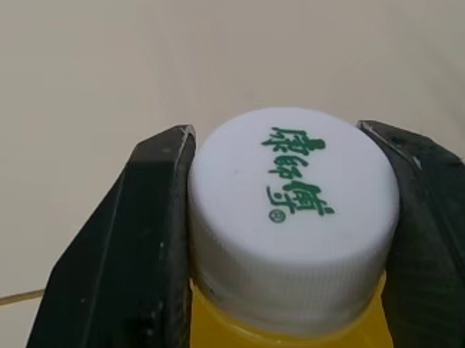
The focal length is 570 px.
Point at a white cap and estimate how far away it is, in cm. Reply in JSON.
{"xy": [292, 191], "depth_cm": 7.9}
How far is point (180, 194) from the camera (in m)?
0.077
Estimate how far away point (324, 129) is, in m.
0.090
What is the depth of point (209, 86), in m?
0.333
